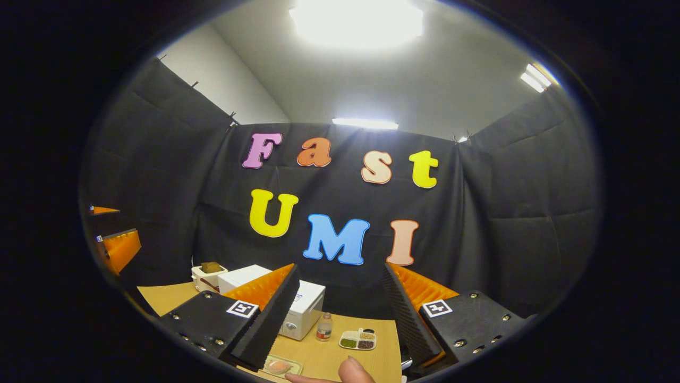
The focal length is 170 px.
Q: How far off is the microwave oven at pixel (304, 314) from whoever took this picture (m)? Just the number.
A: 0.426
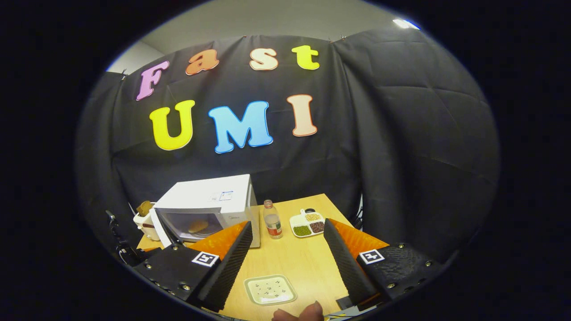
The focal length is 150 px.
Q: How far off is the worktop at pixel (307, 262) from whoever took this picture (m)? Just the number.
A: 0.379
